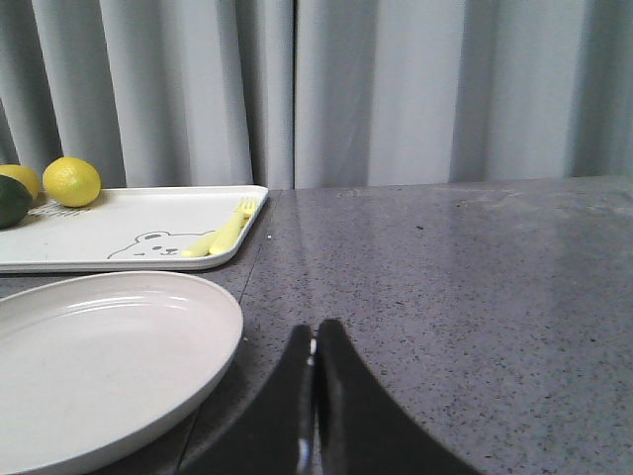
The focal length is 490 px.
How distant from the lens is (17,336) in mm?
337

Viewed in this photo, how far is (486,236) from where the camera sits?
0.502m

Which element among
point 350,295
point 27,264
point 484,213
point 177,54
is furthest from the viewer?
point 177,54

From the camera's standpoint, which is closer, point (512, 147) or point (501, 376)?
point (501, 376)

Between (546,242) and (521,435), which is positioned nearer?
(521,435)

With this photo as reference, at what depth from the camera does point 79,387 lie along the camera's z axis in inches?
11.41

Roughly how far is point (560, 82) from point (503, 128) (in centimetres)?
9.0

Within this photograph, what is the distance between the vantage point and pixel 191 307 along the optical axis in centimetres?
35.2

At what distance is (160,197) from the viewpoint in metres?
0.688

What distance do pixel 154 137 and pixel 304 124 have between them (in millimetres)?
223

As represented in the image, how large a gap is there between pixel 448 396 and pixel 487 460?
46 mm

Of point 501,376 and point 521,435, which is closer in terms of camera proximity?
point 521,435

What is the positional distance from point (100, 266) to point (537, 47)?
609mm

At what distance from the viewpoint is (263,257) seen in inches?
18.51

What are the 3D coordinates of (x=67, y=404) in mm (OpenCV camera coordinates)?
(-138, 100, 276)

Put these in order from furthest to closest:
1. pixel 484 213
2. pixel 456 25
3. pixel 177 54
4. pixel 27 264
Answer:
pixel 177 54 → pixel 456 25 → pixel 484 213 → pixel 27 264

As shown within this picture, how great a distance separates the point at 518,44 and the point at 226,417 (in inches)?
24.66

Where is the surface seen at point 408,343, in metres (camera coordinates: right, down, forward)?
(0.063, 0.077, 0.320)

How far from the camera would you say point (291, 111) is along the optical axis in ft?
2.263

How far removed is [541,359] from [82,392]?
0.273 metres

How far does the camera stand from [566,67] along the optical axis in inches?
26.11

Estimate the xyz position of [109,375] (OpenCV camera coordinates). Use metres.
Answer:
(-0.124, 0.091, 0.298)

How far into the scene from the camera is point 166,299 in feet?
1.196
